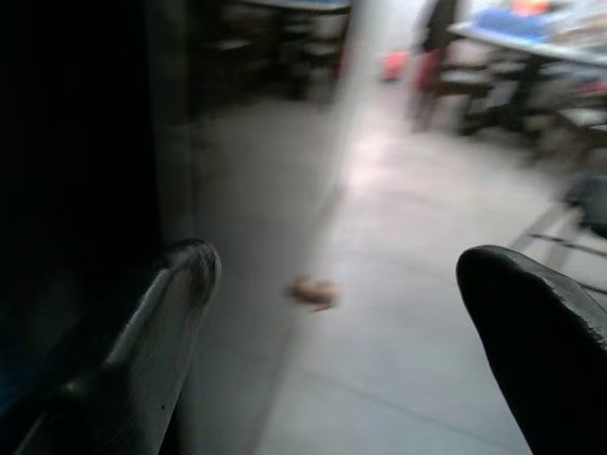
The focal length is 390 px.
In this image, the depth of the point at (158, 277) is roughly 7.5 cm.
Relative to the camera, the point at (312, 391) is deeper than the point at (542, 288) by 82.1 cm.
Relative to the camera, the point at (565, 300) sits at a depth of 6.8 cm.
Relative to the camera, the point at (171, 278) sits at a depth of 7.6 cm.
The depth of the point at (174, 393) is 7.9 cm.
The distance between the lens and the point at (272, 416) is 84.6 cm.
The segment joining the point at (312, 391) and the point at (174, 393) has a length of 88.8 cm.
